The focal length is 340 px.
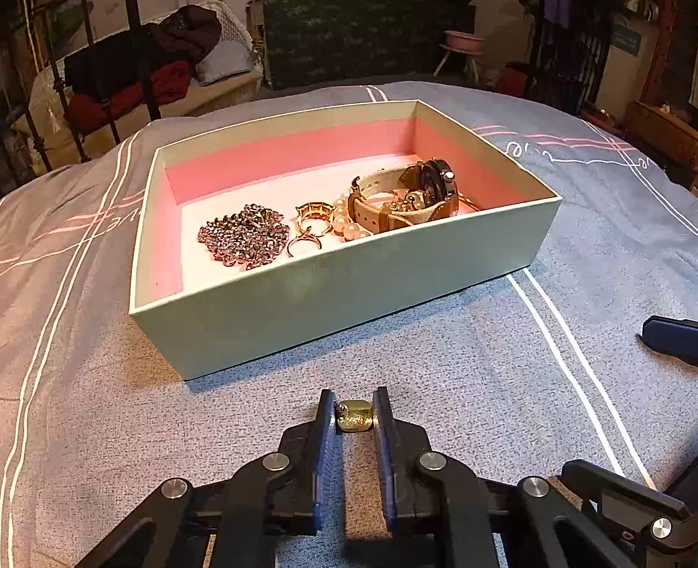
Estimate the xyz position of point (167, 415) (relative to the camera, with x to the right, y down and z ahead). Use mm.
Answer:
(-77, 53, 119)

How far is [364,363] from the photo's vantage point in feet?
0.450

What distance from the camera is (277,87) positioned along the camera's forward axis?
2078mm

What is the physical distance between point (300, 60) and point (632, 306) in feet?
8.182

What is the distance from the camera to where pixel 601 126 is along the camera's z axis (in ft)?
4.945

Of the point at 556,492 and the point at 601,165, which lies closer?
the point at 556,492

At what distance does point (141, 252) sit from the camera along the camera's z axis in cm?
11.9

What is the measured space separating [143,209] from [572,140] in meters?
0.435

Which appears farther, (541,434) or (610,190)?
(610,190)

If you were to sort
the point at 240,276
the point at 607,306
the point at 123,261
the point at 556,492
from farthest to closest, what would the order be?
the point at 123,261
the point at 607,306
the point at 240,276
the point at 556,492

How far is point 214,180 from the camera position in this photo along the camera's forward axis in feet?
0.727

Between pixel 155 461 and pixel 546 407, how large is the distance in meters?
0.164

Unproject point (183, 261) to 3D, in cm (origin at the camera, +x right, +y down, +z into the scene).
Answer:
(-9.8, -1.5, 18.2)

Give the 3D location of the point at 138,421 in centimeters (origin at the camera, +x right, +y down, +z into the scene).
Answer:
(-9.2, 5.7, 11.6)

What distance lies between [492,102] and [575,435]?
424 mm

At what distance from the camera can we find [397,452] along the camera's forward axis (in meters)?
0.081

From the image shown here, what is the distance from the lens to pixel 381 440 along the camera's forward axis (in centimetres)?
8.8

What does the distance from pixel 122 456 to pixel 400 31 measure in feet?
9.507

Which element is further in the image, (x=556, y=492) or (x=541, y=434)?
(x=541, y=434)

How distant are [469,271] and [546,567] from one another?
13.5cm

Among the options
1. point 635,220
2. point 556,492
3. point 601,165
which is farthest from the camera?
point 601,165

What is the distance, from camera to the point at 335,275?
0.399 feet

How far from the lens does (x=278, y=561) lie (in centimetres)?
8.1
